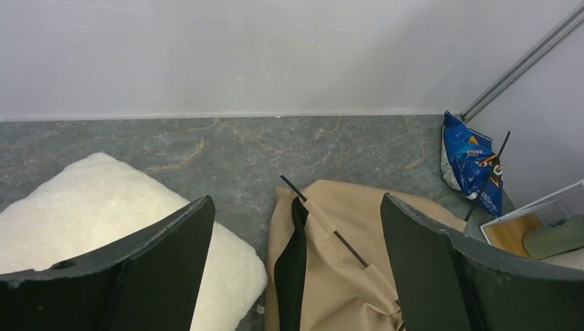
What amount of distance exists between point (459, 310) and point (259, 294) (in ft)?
1.45

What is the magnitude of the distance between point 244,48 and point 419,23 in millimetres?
353

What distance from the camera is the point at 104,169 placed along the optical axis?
18.12 inches

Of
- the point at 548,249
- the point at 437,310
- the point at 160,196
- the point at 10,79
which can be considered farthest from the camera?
the point at 548,249

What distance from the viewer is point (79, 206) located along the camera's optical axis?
405 mm

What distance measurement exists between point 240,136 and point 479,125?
74.6cm

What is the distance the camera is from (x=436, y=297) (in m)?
0.09

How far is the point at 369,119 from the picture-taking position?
2.707ft

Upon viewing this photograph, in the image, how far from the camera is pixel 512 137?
2.821 feet

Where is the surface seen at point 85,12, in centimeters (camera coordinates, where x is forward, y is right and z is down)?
(44.6, -29.1, -21.6)

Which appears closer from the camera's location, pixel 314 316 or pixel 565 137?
pixel 314 316

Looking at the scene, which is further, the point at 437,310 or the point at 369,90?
the point at 369,90

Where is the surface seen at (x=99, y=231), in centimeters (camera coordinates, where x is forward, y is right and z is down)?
(40.2, -24.2, 8.3)

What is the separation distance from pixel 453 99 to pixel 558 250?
0.46 m

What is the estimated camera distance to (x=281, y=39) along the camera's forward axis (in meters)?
0.57

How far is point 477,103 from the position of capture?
940 mm

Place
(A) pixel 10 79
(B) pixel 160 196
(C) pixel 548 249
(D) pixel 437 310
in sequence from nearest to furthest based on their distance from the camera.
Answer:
(D) pixel 437 310 → (B) pixel 160 196 → (A) pixel 10 79 → (C) pixel 548 249

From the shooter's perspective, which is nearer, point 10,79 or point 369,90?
point 10,79

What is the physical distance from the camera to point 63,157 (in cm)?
55.9

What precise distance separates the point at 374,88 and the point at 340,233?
15.25 inches

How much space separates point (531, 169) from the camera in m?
0.82

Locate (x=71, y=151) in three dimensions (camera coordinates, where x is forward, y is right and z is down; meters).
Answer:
(0.568, -0.393, -0.025)

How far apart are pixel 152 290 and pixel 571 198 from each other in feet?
3.06
